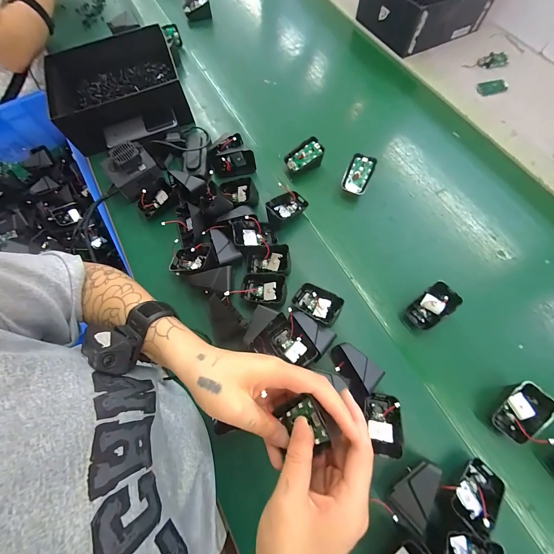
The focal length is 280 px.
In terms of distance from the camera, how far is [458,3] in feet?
1.91

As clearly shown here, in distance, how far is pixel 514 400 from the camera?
341mm

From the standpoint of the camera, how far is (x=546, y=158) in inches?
20.09

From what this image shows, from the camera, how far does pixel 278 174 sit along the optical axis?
0.52m

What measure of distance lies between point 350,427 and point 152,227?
17.46 inches

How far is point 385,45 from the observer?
655 millimetres

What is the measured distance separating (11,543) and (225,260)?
32.0cm

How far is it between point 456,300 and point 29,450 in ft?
1.49

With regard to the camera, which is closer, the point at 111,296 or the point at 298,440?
the point at 298,440

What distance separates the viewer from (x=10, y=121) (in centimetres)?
69.9

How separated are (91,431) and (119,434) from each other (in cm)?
2.6

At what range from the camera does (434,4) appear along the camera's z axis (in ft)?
1.86

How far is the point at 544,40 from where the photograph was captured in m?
0.66

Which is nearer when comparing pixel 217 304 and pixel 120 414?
pixel 120 414

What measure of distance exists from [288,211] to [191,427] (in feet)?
1.14

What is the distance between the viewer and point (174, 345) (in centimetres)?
25.4

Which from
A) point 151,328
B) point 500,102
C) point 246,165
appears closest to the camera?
point 151,328

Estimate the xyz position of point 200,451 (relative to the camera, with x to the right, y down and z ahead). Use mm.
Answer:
(-93, 213, 337)

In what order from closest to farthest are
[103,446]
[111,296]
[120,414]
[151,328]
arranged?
[103,446] → [120,414] → [151,328] → [111,296]

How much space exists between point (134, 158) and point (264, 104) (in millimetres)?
991

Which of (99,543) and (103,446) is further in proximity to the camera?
(103,446)

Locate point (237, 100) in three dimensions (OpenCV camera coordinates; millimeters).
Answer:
(-128, -577, 900)

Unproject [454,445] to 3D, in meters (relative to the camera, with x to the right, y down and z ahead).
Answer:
(0.224, 0.212, 0.346)
